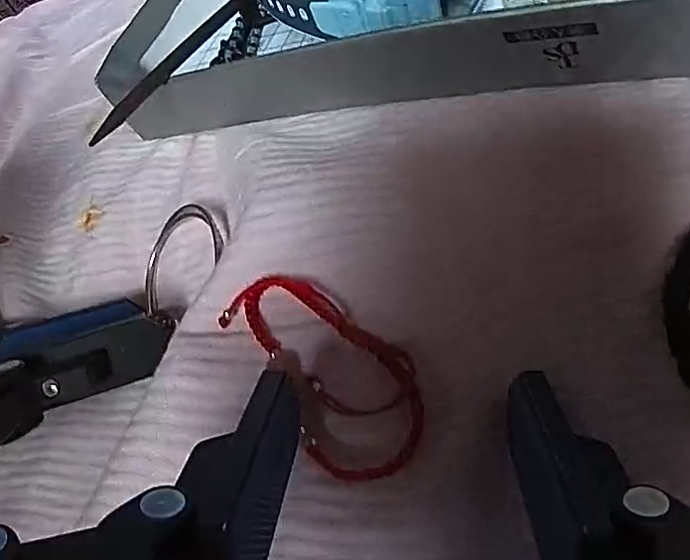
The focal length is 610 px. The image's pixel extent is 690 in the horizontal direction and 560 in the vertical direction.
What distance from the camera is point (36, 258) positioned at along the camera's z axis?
232 mm

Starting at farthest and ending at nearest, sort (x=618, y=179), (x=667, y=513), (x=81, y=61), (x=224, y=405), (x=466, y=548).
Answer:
(x=81, y=61) > (x=224, y=405) > (x=618, y=179) > (x=466, y=548) > (x=667, y=513)

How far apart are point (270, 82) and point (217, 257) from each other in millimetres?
58

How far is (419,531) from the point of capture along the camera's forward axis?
11.5 centimetres

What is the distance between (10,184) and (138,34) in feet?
0.336

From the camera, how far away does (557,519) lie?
0.080 m

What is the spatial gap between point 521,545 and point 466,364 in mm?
41

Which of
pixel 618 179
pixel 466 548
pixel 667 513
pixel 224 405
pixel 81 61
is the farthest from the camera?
pixel 81 61

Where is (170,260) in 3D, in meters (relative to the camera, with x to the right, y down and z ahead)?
(-0.060, -0.006, 0.204)

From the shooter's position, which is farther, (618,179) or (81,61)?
(81,61)

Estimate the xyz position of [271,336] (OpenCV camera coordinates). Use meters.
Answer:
(-0.019, 0.015, 0.158)

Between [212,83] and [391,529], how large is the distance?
14.9 centimetres

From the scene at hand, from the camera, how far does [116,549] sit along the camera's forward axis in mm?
71

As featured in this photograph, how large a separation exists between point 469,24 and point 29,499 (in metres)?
0.190

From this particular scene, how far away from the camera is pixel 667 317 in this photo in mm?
111

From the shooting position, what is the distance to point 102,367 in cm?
16.8

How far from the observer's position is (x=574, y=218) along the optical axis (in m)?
0.133

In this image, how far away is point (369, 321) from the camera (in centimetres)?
14.7

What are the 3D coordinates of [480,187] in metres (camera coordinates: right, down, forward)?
(0.034, -0.023, 0.150)

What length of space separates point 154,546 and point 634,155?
0.129 m

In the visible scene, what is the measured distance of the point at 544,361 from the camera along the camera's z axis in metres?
0.121

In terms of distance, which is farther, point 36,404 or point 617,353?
point 36,404
